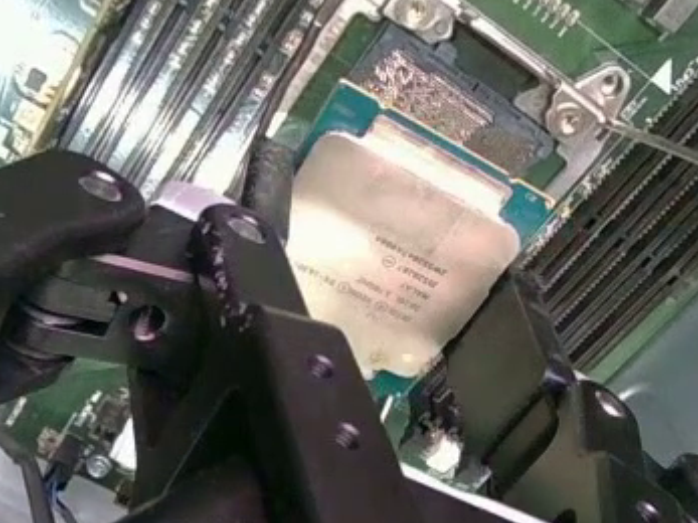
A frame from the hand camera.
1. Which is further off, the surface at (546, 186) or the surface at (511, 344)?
the surface at (546, 186)
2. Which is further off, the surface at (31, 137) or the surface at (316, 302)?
the surface at (31, 137)
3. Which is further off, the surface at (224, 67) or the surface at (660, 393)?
the surface at (660, 393)
